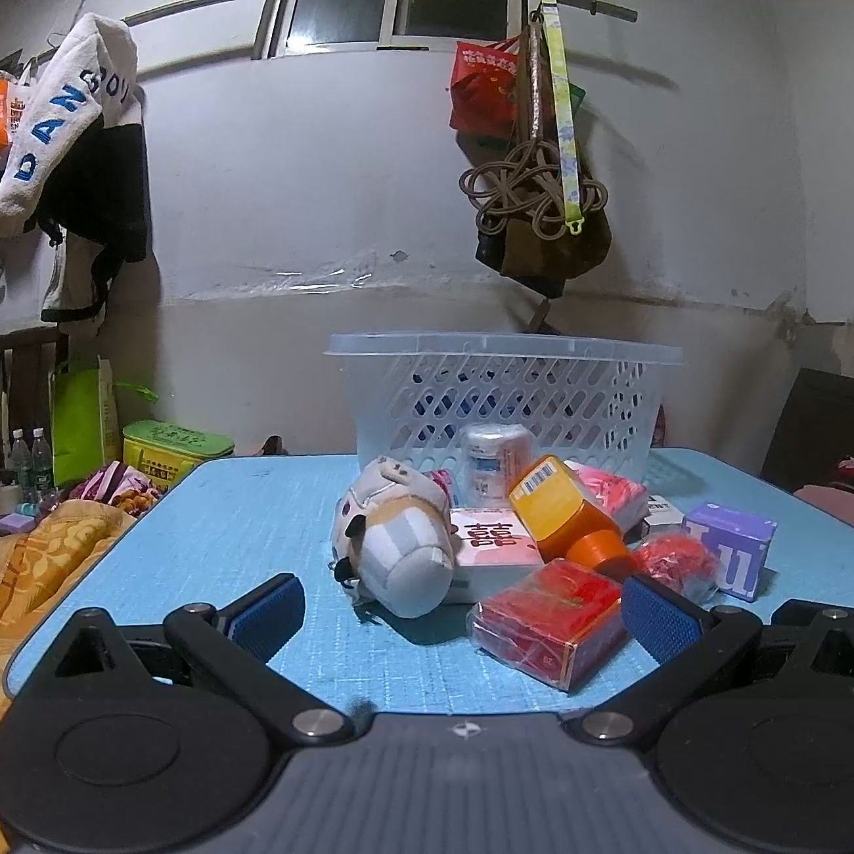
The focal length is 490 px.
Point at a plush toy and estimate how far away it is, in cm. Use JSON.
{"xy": [397, 539], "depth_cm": 20.1}
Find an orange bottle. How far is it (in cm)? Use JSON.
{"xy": [567, 513], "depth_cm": 24.5}
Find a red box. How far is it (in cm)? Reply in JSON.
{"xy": [548, 625], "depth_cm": 18.6}
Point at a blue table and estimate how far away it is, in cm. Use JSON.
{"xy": [232, 526], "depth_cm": 32.2}
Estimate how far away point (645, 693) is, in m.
0.065
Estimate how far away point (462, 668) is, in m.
0.193
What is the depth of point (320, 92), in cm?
92.7
